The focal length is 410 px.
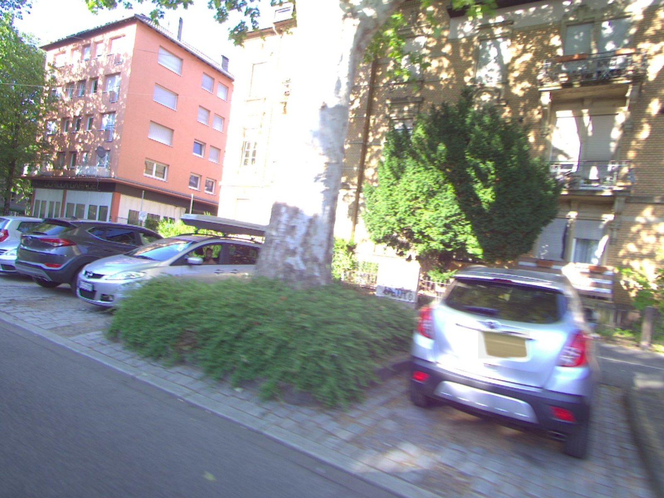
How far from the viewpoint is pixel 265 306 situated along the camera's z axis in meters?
4.42

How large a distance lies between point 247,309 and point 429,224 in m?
8.93

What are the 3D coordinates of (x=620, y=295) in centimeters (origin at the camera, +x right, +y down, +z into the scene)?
(976, 151, 1359)

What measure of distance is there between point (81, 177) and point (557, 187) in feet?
105

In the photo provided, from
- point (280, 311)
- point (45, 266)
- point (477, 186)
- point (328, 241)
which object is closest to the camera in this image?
point (280, 311)

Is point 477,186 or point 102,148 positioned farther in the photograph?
point 102,148

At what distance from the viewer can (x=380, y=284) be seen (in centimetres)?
1400

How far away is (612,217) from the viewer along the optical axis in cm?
1391

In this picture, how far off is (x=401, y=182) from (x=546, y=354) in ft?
33.2

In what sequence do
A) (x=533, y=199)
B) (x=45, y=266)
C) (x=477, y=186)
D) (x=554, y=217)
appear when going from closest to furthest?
(x=45, y=266) → (x=533, y=199) → (x=477, y=186) → (x=554, y=217)

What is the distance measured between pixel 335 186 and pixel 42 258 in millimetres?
6293

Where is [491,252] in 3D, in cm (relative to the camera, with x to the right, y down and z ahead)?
(482, 9, 1225)

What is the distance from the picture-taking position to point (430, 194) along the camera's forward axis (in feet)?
41.1

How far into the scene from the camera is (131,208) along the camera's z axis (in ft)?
104

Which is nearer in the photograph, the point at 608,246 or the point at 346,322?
the point at 346,322

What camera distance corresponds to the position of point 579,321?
12.4 ft

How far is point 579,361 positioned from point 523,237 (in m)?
10.1

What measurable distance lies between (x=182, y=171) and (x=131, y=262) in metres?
29.5

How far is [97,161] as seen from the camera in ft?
98.0

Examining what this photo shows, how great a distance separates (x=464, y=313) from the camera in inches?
157

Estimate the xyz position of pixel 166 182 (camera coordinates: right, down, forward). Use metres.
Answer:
(-13.45, -5.17, 33.67)

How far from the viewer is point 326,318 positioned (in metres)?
4.67

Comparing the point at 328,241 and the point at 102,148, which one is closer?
the point at 328,241
